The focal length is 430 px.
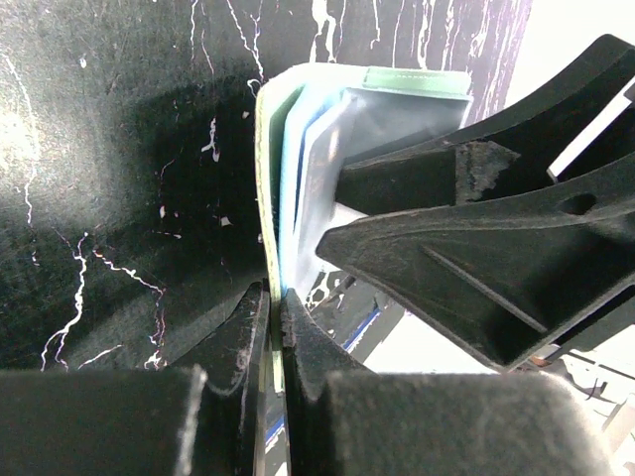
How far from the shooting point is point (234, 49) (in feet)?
0.48

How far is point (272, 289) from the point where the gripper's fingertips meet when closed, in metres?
0.02

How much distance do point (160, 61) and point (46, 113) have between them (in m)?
0.04

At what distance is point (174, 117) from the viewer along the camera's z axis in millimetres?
134

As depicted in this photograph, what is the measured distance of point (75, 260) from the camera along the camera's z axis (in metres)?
0.12

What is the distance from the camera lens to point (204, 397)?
0.122 feet

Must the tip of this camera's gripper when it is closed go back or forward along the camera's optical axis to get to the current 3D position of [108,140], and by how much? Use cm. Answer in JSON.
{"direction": "back", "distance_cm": 3.3}

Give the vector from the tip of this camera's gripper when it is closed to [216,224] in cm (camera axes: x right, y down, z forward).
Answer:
(-2.5, -2.5, 2.1)

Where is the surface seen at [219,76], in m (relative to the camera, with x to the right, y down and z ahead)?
(-0.034, -0.055, 0.145)

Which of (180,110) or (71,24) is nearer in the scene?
(71,24)

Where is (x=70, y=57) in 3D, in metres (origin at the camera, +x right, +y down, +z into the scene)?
(-0.061, -0.045, 0.100)

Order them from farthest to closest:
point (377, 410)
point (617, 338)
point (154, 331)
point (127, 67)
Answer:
point (617, 338), point (154, 331), point (127, 67), point (377, 410)

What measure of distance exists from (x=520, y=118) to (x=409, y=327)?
1.415 ft

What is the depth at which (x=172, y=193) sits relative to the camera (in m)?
0.14

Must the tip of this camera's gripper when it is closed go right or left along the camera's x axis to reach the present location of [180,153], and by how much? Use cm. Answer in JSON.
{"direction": "left", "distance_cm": 3.1}

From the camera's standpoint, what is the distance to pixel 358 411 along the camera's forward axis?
32 millimetres

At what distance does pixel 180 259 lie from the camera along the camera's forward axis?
0.16 meters

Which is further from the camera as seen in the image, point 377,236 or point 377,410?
point 377,236

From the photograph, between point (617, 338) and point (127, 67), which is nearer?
point (127, 67)

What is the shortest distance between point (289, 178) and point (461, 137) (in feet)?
0.30

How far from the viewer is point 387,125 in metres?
0.19

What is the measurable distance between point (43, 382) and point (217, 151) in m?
0.13

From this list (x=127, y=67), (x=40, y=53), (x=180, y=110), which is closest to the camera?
(x=40, y=53)

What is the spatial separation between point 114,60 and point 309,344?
9.0 cm

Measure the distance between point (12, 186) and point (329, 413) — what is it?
0.10 meters

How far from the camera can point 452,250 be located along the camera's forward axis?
14.7cm

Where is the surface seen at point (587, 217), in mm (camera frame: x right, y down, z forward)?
(74, -6, 124)
